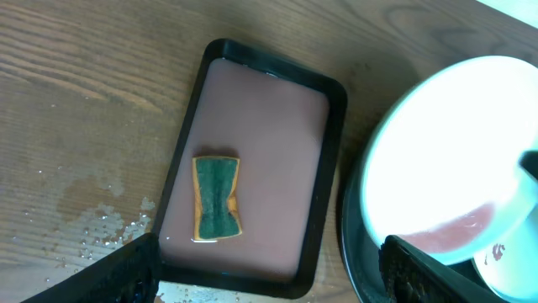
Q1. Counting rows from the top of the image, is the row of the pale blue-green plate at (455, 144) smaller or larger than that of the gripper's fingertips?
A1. Smaller.

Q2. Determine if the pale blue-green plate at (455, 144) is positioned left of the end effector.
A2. Nope.

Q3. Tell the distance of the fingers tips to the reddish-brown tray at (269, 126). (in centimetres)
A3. 26.8

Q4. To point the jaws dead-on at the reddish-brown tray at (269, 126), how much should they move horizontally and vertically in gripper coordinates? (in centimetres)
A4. 0.2 left, 5.5 down

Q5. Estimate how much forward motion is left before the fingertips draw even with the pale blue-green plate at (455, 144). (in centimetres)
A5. 15.5

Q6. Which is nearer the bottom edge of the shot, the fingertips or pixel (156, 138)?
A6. The fingertips.

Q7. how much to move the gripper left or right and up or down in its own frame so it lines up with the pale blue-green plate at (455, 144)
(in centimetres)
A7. 16.8 right, 3.0 down

